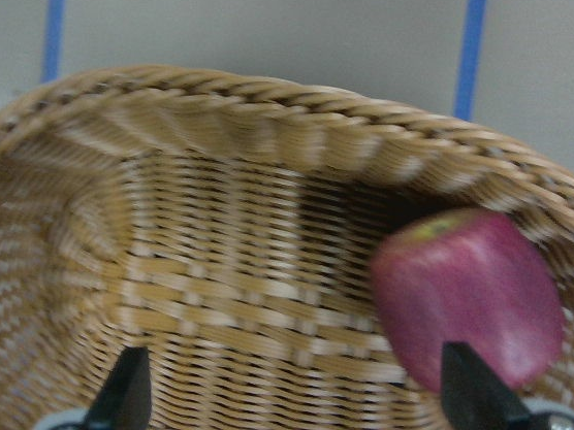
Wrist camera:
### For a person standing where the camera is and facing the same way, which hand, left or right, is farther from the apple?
Left

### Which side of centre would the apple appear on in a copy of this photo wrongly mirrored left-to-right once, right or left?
Left

